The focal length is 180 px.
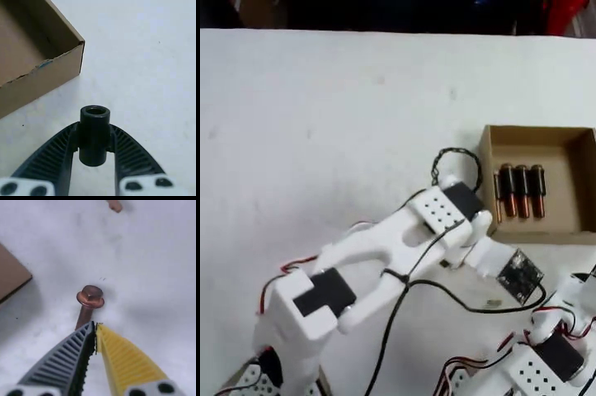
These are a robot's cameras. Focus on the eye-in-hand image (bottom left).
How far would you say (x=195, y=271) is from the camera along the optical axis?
0.434 feet

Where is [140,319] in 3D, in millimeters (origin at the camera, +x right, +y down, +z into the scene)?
(36, 18, 153)

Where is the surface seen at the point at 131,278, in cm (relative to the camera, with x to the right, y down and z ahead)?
(2.6, -1.5, 14.0)

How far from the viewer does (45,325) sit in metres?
0.17

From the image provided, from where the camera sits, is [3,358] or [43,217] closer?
[43,217]

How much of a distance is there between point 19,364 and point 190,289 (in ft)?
0.57

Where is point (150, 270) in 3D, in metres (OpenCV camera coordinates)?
(0.040, -0.021, 0.136)

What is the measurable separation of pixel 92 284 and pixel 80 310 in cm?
2.4

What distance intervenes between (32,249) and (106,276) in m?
0.06

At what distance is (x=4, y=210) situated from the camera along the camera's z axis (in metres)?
0.13

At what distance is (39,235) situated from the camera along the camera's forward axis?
136 mm

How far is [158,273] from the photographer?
0.14 metres

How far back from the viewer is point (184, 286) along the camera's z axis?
5.44 inches

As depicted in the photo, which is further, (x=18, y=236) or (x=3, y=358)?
(x=3, y=358)

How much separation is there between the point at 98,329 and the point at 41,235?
0.259ft

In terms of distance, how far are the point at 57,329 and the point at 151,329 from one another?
8.3cm

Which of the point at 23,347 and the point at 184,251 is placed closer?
the point at 184,251

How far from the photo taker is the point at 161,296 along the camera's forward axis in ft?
0.47

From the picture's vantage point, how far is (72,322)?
16.3cm

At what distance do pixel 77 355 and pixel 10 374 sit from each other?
0.14 meters

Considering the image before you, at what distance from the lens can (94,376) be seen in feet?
0.60
